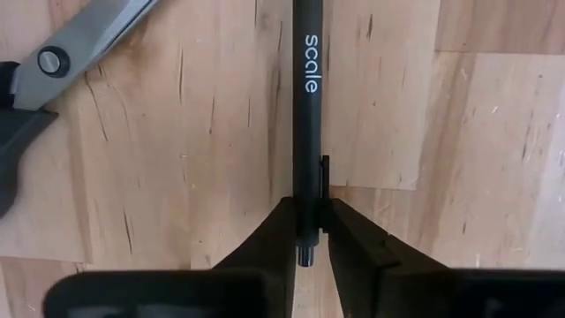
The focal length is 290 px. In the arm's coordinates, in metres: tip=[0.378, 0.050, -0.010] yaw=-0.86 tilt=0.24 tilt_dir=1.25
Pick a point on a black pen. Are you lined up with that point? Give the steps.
Black pen: at (307, 115)
Where the gripper would land: (316, 210)
Gap right in the image ≈ -0.003 m
Gap up in the image ≈ 0.034 m
Image right, in the arm's axes = (cos(yaw), sin(yaw)) = (cos(-0.86), sin(-0.86)) = (0.652, -0.758)
Image up, in the arm's axes = (-sin(yaw), cos(yaw)) = (0.758, 0.652)
Move = gap right * image right + gap up * image up = -0.003 * (0.652, -0.758) + 0.034 * (0.758, 0.652) = (0.024, 0.024) m
New position = tip + move = (0.378, 0.050) + (0.024, 0.024) = (0.402, 0.074) m
Length of the move = sqrt(0.024^2 + 0.024^2) = 0.034 m
Lined up (within 0.02 m)? 0.034 >= 0.02, so no
